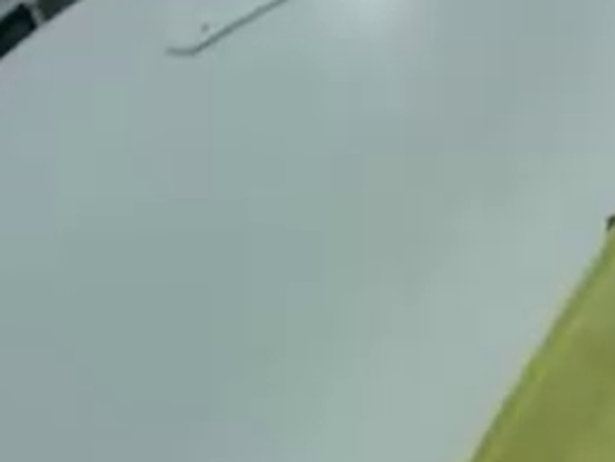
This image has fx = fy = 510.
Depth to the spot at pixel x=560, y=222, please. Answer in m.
Approx. 0.170 m.
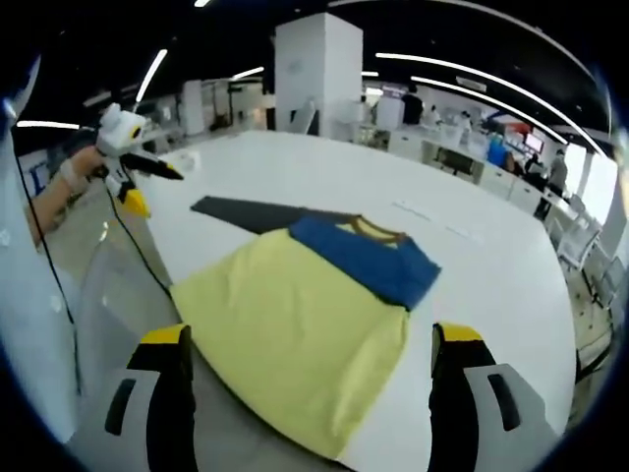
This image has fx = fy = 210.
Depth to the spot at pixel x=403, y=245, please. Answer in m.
Approx. 0.418 m.
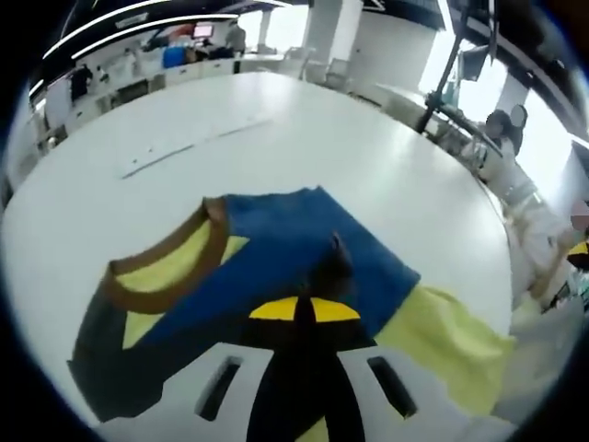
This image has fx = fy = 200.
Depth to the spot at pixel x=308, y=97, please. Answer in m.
Approx. 0.524 m.
